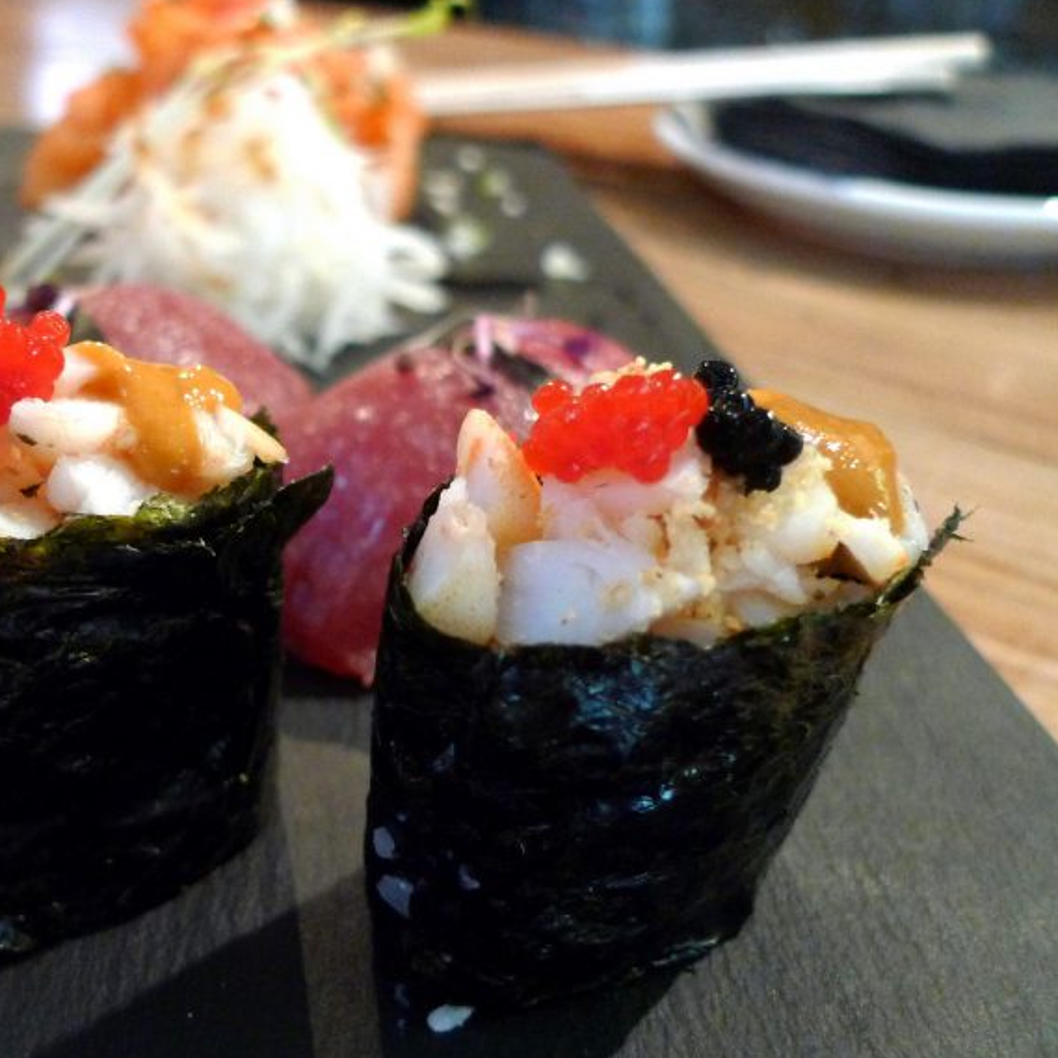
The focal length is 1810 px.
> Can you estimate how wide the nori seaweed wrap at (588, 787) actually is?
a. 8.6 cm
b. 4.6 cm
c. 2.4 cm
b
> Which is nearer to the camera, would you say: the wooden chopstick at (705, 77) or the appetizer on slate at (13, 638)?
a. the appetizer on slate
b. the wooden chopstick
a
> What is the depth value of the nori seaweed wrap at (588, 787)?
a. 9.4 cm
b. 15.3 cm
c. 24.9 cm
b
